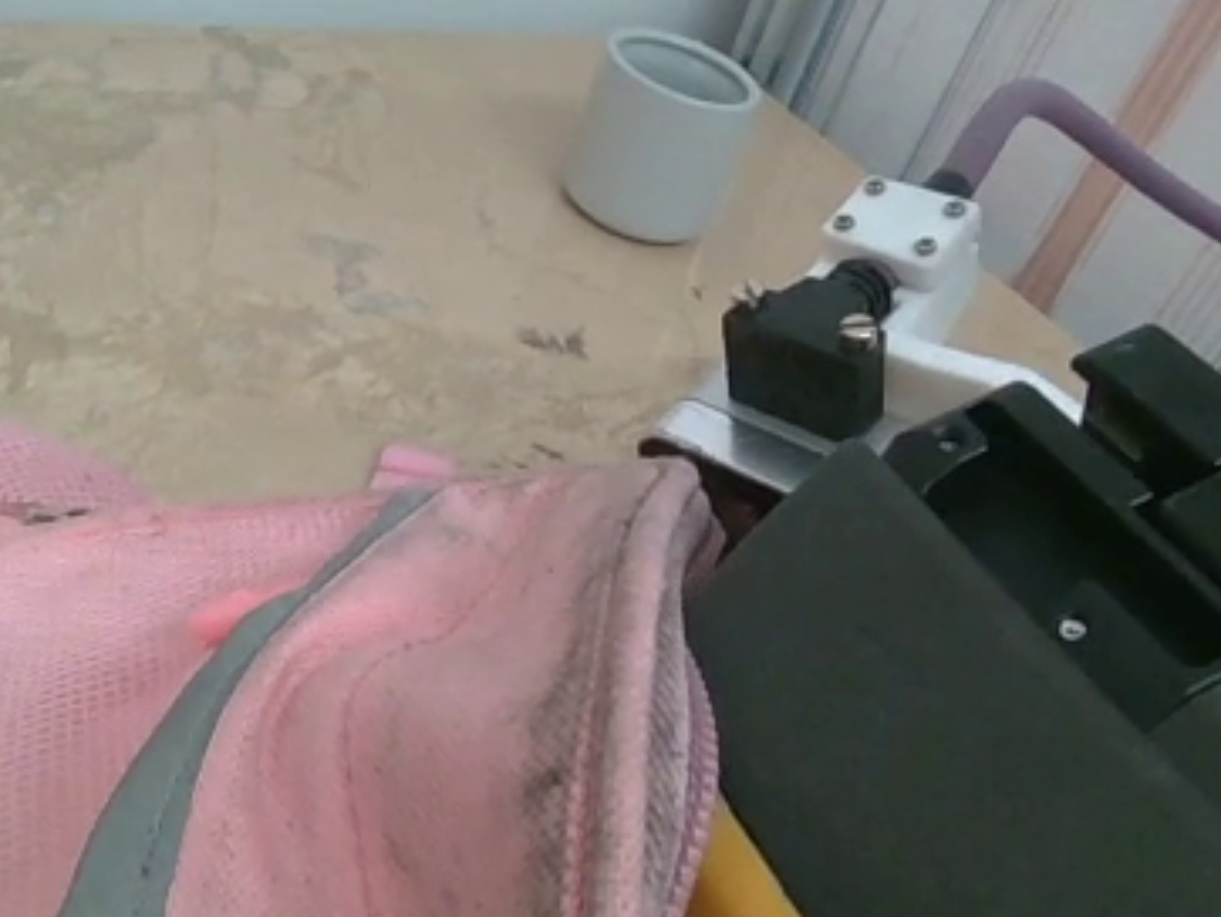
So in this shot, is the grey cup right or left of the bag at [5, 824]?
Right.
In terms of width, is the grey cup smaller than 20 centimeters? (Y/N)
Y.
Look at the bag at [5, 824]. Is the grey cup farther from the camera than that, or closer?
Farther.
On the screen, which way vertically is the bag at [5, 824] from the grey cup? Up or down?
Down.
